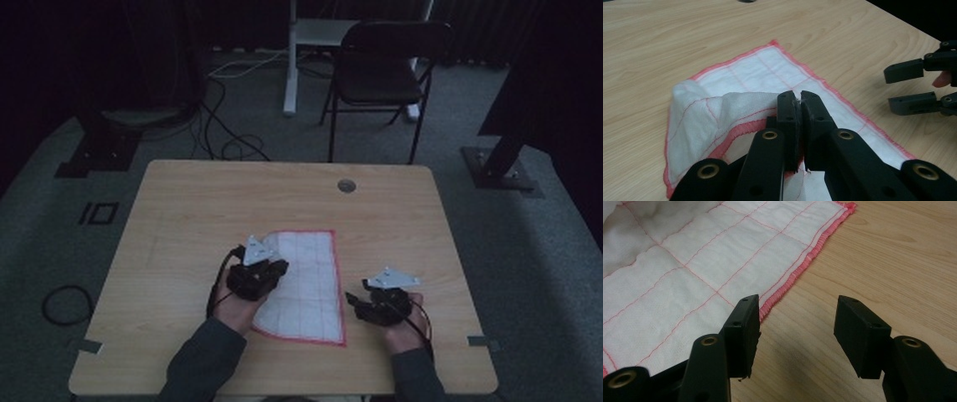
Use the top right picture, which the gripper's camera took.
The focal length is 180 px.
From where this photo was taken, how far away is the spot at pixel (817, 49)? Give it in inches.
11.6 inches

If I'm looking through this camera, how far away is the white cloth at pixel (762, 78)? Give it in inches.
9.6 inches

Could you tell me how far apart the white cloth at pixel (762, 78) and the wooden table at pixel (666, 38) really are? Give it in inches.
6.5 inches

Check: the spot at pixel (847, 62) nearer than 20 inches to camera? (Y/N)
Y

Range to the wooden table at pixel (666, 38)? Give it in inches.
10.7 inches

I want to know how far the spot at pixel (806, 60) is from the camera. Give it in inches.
10.9 inches

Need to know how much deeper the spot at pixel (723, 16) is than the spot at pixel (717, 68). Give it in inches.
3.1 inches

